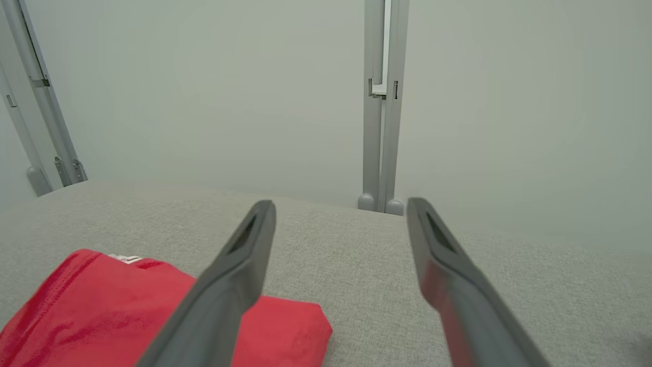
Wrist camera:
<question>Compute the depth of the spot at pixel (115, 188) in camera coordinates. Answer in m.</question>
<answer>0.575</answer>
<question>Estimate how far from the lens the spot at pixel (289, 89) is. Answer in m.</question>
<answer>0.754</answer>
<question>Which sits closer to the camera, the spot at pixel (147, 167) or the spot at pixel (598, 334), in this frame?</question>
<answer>spot at pixel (598, 334)</answer>
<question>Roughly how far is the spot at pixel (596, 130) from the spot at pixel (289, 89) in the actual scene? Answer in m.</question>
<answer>0.603</answer>
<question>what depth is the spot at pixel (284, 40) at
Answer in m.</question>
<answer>0.713</answer>
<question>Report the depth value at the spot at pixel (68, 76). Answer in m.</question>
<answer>0.982</answer>
